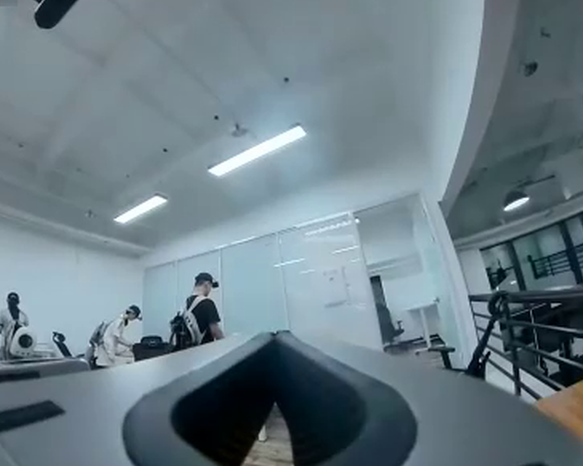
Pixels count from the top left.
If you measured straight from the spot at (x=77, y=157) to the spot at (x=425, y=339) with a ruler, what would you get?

Looks like 740 centimeters.

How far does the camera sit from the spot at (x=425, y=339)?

That's 449 centimeters.

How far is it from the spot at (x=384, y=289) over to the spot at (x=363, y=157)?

I get 330 centimeters.

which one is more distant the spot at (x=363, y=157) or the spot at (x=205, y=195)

That's the spot at (x=205, y=195).

